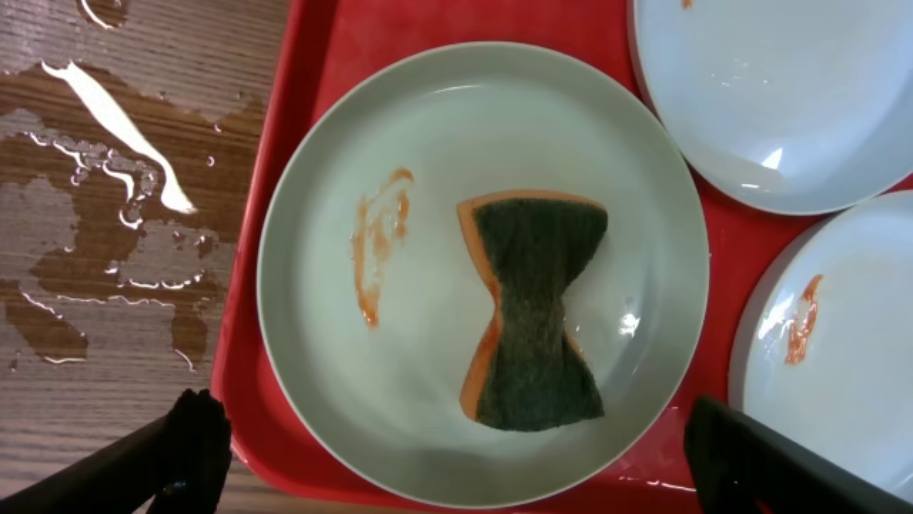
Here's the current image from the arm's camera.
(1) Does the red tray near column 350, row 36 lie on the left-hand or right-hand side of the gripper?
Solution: Left, judging by the image.
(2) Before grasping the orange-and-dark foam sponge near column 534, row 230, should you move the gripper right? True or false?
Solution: true
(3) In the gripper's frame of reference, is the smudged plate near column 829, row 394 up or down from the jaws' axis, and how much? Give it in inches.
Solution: It's 4.0 in down in the gripper's frame.
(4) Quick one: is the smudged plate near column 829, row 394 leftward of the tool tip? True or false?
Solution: false
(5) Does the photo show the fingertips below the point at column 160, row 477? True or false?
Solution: False.
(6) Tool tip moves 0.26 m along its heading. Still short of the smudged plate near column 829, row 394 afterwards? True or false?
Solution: false
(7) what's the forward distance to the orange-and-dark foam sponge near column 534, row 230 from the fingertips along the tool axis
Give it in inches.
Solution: Close to 3.3 in.
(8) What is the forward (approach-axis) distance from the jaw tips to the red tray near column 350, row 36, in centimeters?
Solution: 13.4 cm or so.
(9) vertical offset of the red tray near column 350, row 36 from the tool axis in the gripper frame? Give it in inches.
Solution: Move 2.8 in up.
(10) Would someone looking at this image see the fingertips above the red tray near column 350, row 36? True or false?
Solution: False.
